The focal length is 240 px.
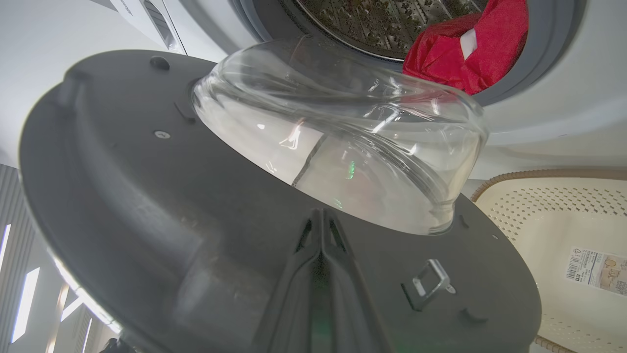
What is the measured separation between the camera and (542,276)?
0.371 meters

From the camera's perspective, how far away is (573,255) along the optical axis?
37.1 centimetres

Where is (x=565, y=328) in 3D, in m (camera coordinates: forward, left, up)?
(0.350, -0.395, -0.209)

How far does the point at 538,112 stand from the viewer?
253 millimetres

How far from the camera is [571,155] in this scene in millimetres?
289

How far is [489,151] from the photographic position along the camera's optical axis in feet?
1.236

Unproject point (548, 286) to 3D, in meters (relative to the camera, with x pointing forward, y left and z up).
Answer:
(0.370, -0.382, -0.148)

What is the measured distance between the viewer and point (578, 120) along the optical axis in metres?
0.237

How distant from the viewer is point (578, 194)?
0.332m

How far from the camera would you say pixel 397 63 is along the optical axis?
0.379 meters

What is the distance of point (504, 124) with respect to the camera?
0.300m
